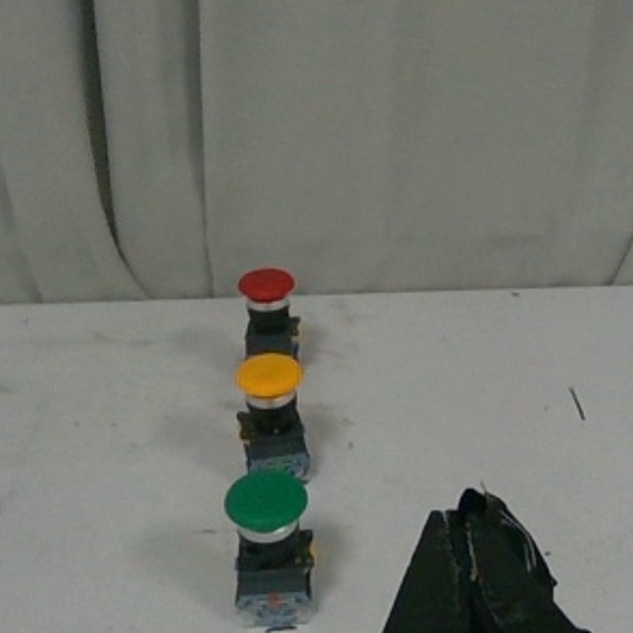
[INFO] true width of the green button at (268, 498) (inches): 1.4
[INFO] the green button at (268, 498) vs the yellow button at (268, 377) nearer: green button
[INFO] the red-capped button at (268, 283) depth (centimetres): 57.3
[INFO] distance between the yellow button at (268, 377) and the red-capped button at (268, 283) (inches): 4.4
